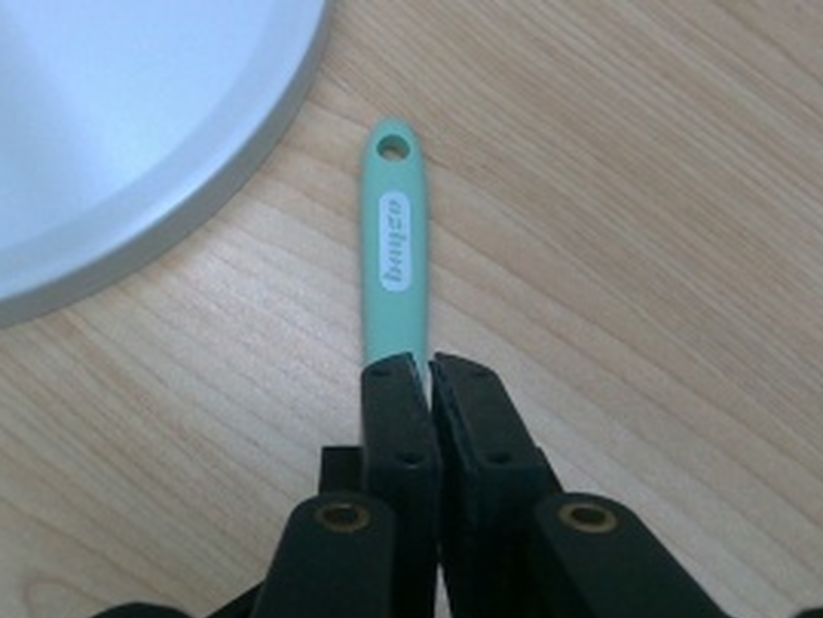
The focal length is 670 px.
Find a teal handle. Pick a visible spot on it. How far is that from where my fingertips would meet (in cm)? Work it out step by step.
Where the fingertips would meet: pixel (418, 417), depth ≈ 11.2 cm
Teal handle: pixel (393, 206), depth ≈ 15.2 cm
Forward = object depth − fingertip depth = 15.2 − 11.2 = 4.0 cm
Right of the fingertips ≈ -0.2 cm
Down from the fingertips ≈ -4.5 cm
Straight-line distance = √(forward² + right² + down²) = √(4.0² + (-0.2)² + (-4.5)²) = 6.0 cm
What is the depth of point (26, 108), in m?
0.151
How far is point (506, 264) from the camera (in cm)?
15.6
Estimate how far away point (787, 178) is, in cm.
16.4
